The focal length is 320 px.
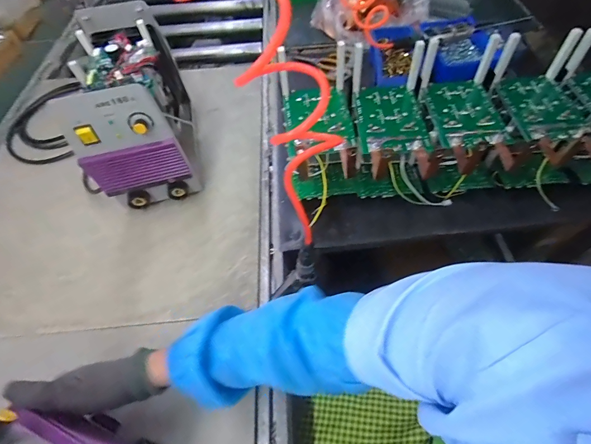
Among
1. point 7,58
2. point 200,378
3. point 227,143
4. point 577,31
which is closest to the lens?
point 200,378

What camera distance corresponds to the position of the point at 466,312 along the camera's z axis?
0.631ft

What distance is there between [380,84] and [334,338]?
0.62m

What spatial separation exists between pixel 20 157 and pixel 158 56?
14.98 inches

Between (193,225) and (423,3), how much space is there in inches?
31.03

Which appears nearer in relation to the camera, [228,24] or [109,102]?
[109,102]

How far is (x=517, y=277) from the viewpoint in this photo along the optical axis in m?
0.20

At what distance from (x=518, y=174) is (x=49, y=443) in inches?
29.80

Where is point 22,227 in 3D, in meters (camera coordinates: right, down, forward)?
(-0.499, 0.008, 0.632)

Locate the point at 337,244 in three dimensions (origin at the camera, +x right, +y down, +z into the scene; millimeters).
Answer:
(76, 38, 572)

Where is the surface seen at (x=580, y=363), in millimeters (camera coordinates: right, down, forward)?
(126, 62, 136)

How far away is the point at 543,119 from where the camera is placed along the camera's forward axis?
1.619ft

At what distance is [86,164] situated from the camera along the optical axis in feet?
1.73

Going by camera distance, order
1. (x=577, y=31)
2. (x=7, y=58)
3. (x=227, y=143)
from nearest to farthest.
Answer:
(x=577, y=31), (x=227, y=143), (x=7, y=58)

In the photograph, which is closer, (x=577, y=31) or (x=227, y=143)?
(x=577, y=31)

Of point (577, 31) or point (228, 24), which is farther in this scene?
point (228, 24)

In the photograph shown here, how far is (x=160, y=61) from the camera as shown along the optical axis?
675 millimetres

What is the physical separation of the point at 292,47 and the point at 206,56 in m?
0.27

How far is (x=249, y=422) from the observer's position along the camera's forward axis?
0.45 metres

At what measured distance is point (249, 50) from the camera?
93.8 centimetres

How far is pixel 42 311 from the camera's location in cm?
56.2

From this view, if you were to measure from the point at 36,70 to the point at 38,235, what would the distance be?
597 mm

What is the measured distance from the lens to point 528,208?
21.87 inches
